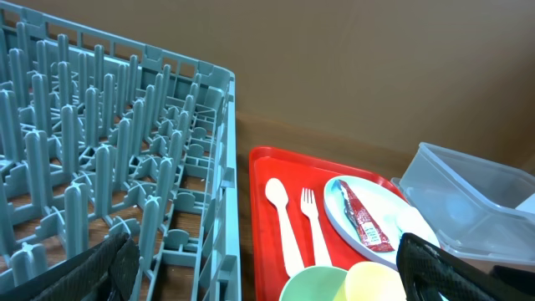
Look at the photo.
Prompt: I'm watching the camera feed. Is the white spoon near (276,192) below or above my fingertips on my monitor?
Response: In the camera image, the white spoon near (276,192) is above the fingertips.

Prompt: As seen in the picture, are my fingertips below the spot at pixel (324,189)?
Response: Yep.

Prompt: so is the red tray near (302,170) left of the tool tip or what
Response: Nope

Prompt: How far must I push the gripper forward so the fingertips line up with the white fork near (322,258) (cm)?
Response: 15.6 centimetres or so.

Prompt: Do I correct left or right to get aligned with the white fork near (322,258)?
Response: Right.

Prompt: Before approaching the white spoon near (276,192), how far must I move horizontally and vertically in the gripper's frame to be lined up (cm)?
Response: Go 1.1 centimetres right and 15.3 centimetres down.

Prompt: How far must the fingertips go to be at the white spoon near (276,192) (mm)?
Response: It measures 295 millimetres.

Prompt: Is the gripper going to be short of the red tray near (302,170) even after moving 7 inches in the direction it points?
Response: Yep

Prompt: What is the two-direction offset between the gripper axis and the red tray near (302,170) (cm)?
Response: Go 6.0 centimetres right and 17.2 centimetres down.

